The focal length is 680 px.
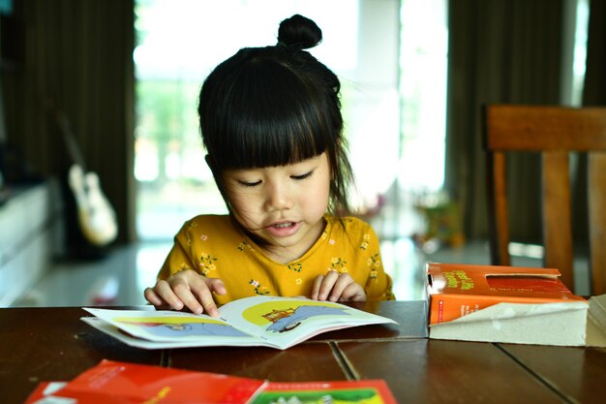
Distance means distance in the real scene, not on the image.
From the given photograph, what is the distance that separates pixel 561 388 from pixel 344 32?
4146 mm

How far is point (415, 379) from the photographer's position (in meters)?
0.62

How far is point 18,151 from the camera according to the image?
3.74 meters

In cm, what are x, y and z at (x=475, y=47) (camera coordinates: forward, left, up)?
(460, -117, 104)

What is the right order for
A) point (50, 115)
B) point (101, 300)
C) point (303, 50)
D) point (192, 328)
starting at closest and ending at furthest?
1. point (192, 328)
2. point (303, 50)
3. point (101, 300)
4. point (50, 115)

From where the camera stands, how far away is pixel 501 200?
1240 mm

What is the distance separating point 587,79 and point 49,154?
346 cm

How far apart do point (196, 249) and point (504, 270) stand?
52 cm

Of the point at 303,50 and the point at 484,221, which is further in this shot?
the point at 484,221

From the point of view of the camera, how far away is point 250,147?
2.97 ft

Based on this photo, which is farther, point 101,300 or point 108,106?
point 108,106

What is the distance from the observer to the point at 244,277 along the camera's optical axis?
1.12m

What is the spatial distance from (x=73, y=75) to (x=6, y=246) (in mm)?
1640

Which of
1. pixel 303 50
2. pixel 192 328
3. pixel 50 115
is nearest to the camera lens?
pixel 192 328

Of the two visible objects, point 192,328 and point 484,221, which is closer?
point 192,328

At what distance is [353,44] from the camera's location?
4574mm

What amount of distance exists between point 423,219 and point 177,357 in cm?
384

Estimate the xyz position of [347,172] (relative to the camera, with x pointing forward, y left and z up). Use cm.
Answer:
(110, -7, 5)

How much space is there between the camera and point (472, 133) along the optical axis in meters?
4.63

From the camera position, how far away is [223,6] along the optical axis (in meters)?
4.39

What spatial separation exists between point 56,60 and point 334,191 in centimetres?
357

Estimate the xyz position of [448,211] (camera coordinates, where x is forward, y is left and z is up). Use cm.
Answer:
(425, -91, -6)

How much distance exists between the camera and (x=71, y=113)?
14.0 feet
